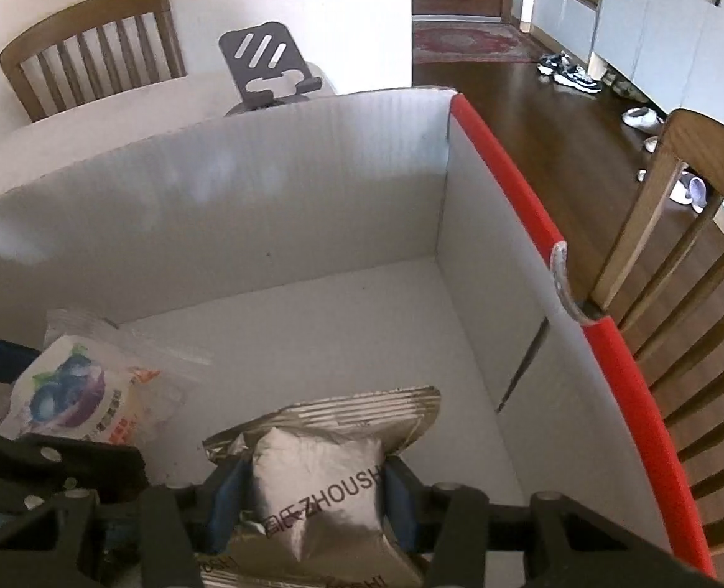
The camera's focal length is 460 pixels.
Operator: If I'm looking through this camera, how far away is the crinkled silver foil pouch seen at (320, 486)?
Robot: About 12.3 cm.
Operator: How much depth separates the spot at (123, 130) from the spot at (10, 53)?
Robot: It's 36.0 cm farther away.
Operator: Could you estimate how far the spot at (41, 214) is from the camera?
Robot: Depth: 17.5 cm.
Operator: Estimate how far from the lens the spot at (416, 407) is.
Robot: 15.0 cm or so.
